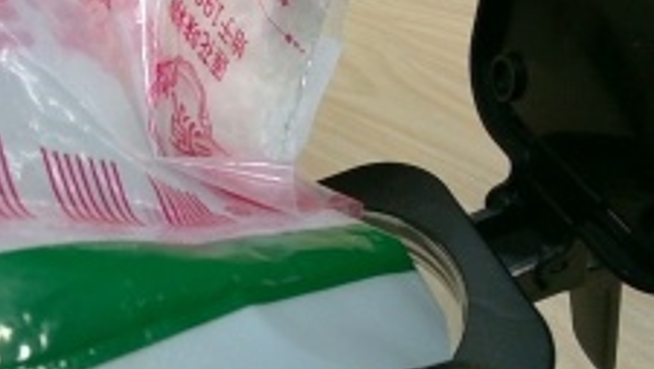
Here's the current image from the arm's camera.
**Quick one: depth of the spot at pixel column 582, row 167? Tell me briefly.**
12.1 cm, roughly.

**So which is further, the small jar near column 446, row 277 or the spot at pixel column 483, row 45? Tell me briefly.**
Farther: the spot at pixel column 483, row 45

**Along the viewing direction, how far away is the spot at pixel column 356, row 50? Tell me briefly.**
The spot at pixel column 356, row 50 sits about 36.0 cm away.

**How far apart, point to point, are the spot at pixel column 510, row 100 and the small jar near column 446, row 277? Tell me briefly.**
About 4.3 cm apart.

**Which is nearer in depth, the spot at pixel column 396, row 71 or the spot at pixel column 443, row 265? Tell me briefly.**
The closer one is the spot at pixel column 443, row 265.

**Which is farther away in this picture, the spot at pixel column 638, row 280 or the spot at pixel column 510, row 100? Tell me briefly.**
My answer is the spot at pixel column 510, row 100.

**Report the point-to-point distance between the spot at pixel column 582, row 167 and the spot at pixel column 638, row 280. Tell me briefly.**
About 2.3 cm apart.

